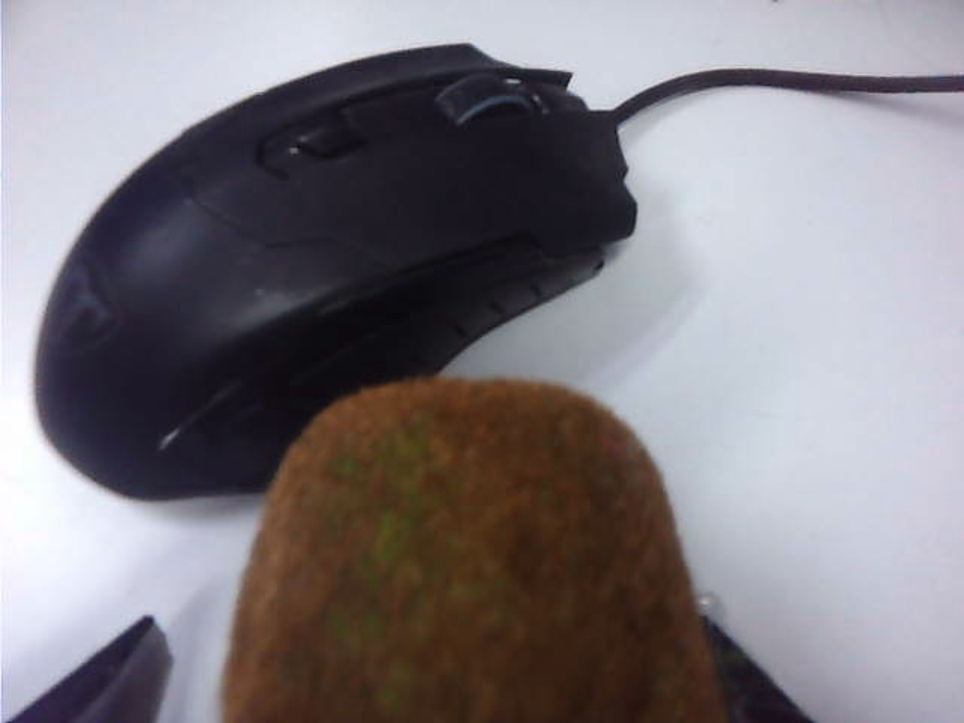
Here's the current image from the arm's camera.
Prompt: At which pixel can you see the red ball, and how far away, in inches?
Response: Not found.

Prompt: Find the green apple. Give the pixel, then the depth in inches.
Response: No green apple visible.

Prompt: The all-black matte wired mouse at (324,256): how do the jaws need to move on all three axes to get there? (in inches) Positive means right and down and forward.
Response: -0.7, -1.5, 1.6

